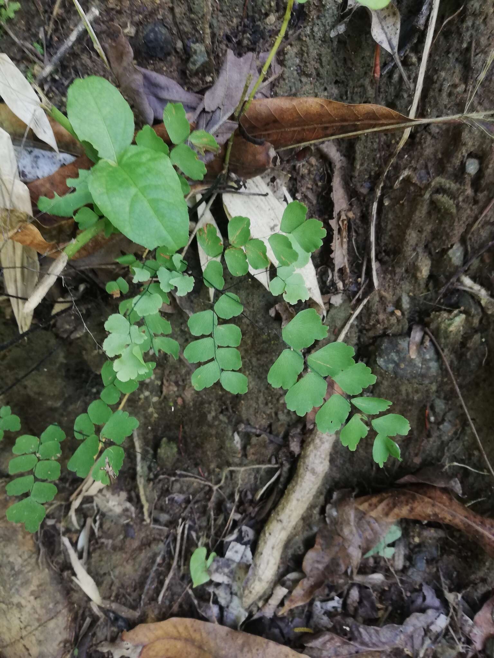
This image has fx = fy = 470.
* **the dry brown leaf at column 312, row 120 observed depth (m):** 0.287
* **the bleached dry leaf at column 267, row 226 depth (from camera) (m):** 0.310
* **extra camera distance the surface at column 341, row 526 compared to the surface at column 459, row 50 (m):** 0.094
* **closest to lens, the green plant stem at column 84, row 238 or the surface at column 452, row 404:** green plant stem at column 84, row 238
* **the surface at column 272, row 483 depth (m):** 0.387
